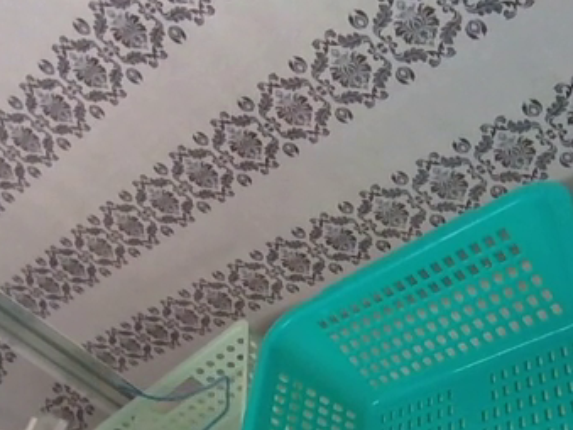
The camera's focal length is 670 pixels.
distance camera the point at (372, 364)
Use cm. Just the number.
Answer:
53.8
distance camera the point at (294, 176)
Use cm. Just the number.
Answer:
60.8
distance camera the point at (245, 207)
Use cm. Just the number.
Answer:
64.5
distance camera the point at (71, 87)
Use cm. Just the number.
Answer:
59.4
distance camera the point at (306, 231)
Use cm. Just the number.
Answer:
64.8
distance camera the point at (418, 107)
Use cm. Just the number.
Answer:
53.6
